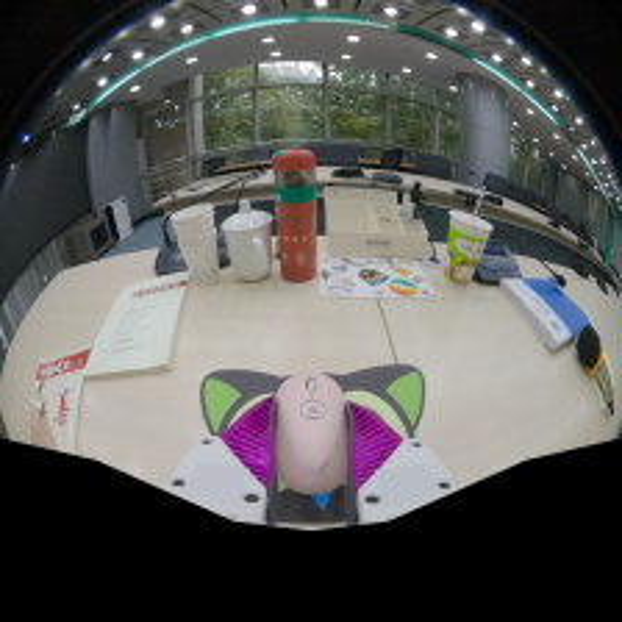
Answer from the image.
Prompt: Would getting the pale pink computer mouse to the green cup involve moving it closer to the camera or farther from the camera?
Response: Farther.

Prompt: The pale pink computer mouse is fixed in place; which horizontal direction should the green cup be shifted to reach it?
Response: Left.

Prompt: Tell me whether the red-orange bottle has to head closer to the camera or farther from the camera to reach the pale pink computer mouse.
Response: Closer.

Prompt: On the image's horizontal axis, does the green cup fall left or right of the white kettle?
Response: Right.

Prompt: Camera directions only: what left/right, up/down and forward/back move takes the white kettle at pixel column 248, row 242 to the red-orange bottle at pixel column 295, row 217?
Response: Right by 3.0 inches, up by 1.3 inches, back by 0.7 inches.

